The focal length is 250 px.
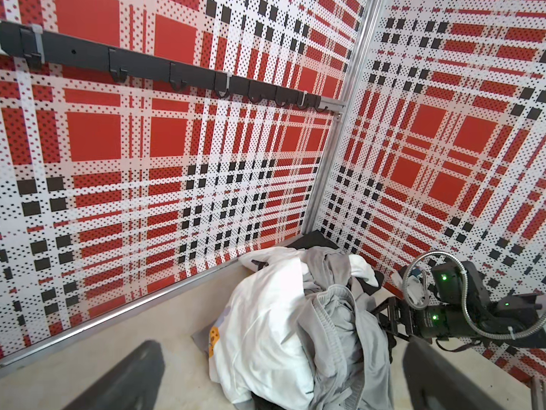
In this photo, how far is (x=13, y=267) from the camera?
0.41m

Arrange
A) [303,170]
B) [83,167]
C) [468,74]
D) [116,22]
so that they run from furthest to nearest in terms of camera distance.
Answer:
[303,170], [468,74], [83,167], [116,22]

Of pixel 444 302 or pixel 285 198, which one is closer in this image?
pixel 444 302

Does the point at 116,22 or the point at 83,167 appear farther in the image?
the point at 83,167

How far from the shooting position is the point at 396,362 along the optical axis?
1.853 ft

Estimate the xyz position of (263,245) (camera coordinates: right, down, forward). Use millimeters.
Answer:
(-30, 135, 885)

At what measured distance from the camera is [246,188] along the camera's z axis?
70.7 cm

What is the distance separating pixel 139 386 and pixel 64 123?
0.41 m

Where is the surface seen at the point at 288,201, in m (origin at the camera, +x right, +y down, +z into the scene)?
(0.056, -0.009, 0.881)

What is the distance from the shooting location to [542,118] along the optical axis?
537 millimetres

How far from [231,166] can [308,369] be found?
438mm

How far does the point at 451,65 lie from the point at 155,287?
0.91m

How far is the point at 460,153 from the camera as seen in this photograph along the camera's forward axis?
25.45 inches

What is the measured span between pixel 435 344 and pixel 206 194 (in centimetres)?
67.0

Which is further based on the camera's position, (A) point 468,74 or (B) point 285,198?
(B) point 285,198

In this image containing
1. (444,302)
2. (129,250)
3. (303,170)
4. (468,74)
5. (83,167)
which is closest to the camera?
(83,167)

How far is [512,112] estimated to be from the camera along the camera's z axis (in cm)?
56.8

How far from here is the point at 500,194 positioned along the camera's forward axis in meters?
0.60

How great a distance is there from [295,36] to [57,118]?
0.48 meters

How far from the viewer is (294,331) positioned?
425mm

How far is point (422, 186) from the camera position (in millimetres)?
719

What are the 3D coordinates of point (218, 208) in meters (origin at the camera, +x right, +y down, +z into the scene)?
(-0.142, 0.009, 0.669)

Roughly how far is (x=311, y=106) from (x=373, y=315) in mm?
496
